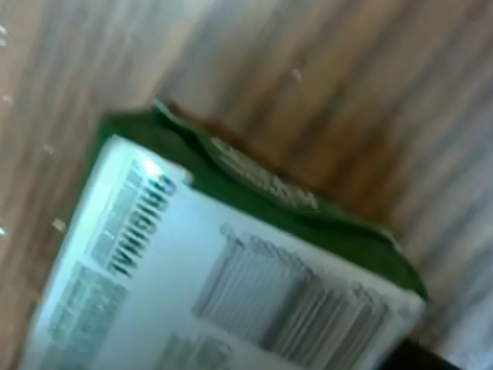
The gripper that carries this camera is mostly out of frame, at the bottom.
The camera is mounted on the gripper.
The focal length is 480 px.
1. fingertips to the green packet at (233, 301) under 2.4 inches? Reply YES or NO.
YES
